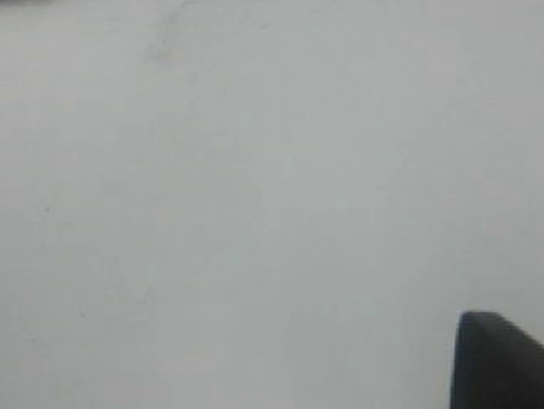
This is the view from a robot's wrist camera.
Need the closer of the spot at (477, 274) and the spot at (516, 12) to the camera.
Answer:
That would be the spot at (477, 274).
Need the closer of the spot at (272, 240) and the spot at (521, 22) to the camera.
Answer:
That would be the spot at (272, 240).
How far back from the lens is the spot at (532, 197)? [centimeters]
Answer:
44.0 centimeters, roughly.
How far into the scene is the spot at (80, 204), counting from the camera? [centimeters]
Answer:
42.9 centimeters, roughly.
Depth estimate for the spot at (399, 209), please. [centimeters]
Answer:
Roughly 43.3 centimeters.
